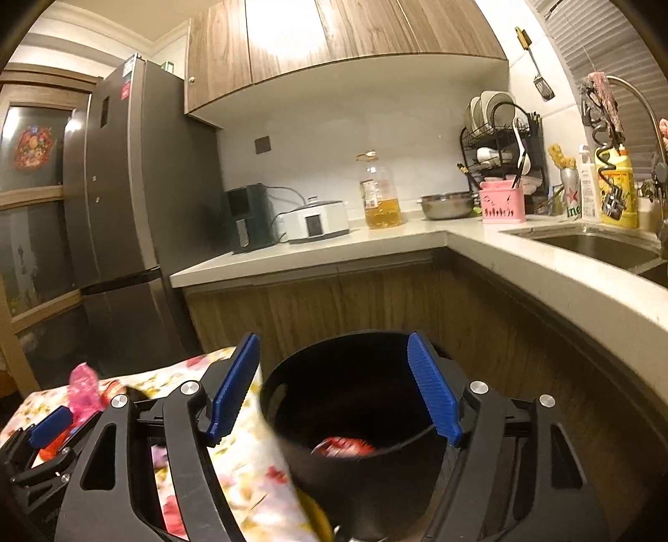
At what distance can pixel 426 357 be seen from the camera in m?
0.098

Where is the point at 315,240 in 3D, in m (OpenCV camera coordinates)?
(-0.064, -0.124, 0.997)

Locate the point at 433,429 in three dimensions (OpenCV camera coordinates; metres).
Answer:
(0.084, 0.131, 0.175)

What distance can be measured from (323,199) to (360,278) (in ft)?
2.110

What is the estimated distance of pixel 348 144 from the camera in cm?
120.5

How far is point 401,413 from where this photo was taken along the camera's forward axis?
1.199ft

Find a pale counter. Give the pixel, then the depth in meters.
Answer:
(334, 250), 0.756 meters

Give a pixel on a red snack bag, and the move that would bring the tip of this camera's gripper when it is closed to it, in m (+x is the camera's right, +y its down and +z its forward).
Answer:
[342, 446], offset (0.016, 0.246, 0.220)

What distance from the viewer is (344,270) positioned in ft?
2.567

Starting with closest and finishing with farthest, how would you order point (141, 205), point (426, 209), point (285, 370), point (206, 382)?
point (206, 382) → point (285, 370) → point (141, 205) → point (426, 209)

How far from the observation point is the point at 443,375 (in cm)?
8.5

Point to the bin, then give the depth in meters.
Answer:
[292, 375], 0.334 meters

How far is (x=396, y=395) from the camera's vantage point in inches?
14.35

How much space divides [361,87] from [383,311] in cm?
110.0

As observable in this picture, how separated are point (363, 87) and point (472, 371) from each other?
4.352 feet

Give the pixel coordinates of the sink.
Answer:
(585, 246)

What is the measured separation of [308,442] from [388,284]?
1.773 ft

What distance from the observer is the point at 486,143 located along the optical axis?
90.6cm

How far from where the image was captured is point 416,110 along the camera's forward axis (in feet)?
3.636

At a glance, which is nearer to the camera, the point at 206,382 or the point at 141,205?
the point at 206,382

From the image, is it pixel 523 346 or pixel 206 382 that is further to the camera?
pixel 523 346

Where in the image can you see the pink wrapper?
[84, 392]
